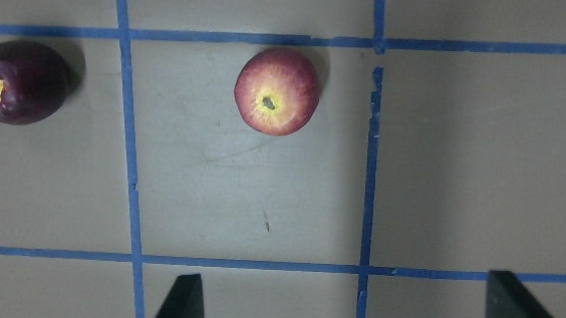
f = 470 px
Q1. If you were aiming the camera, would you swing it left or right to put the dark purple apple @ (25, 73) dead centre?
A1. left

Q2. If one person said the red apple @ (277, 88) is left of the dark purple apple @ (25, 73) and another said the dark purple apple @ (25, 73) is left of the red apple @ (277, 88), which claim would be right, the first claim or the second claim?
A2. the second claim

